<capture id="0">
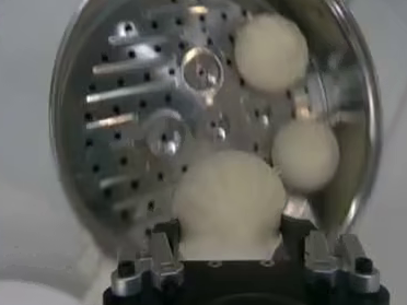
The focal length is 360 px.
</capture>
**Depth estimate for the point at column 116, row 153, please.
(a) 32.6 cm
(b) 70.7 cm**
a

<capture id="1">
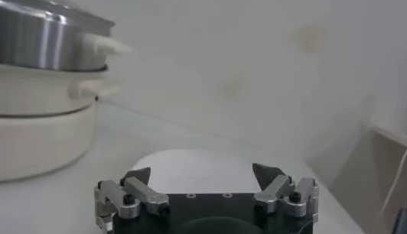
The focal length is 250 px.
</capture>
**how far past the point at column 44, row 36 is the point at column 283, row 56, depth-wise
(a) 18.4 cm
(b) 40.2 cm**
b

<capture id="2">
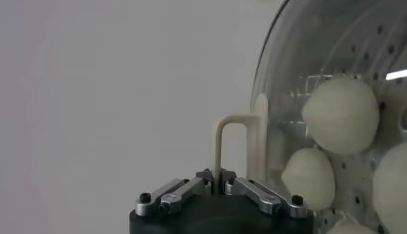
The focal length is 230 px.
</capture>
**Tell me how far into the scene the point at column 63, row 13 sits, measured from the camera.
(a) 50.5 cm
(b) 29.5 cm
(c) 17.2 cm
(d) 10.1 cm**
a

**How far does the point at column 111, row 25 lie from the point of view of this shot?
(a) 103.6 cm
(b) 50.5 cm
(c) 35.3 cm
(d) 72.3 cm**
b

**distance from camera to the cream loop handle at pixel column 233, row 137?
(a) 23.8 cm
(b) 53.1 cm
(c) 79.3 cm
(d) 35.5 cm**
b

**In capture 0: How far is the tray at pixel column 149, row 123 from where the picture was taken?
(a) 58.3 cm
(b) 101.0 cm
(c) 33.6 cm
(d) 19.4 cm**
c

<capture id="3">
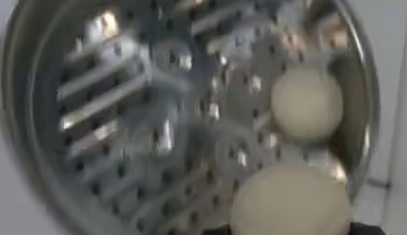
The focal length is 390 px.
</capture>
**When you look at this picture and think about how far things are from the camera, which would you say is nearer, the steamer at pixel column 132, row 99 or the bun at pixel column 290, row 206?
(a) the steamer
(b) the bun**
b

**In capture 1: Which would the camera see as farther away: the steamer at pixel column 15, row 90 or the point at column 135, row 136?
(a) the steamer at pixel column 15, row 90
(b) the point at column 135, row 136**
b

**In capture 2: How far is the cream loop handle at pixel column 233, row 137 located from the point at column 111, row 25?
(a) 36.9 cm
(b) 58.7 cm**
a

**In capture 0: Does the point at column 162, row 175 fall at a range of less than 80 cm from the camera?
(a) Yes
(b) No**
a

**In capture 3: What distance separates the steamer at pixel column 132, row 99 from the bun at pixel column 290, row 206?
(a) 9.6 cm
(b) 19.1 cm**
b

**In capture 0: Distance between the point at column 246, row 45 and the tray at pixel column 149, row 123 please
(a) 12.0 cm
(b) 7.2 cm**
a

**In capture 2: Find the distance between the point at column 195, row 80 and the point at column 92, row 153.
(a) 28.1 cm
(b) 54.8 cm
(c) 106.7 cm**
a

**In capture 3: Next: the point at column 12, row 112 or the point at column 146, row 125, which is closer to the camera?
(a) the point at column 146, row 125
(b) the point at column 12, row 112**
b

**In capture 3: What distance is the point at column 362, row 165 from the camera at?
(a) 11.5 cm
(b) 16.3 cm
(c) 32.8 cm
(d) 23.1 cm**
c

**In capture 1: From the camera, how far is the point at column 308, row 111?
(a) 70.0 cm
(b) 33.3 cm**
a

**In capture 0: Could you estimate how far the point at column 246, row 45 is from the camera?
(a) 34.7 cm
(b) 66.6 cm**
a

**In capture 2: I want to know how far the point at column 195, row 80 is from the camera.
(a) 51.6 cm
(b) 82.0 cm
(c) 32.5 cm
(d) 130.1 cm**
a

